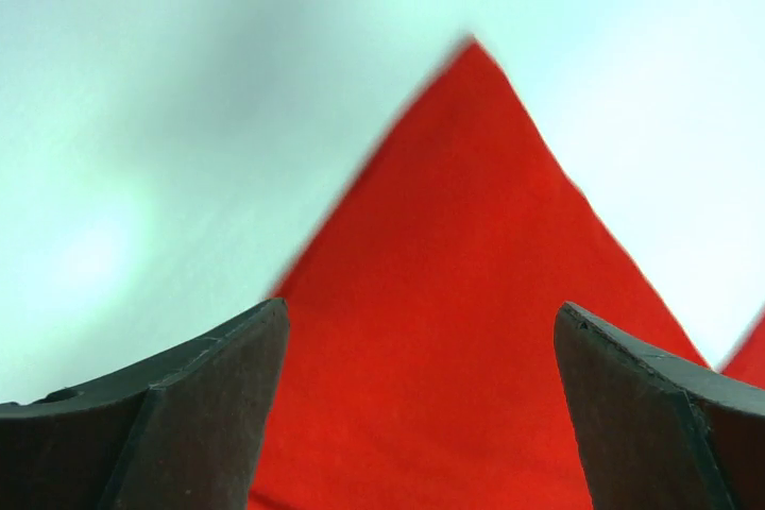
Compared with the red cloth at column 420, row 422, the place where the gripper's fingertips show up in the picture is higher.
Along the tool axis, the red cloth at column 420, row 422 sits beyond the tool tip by 2 centimeters.
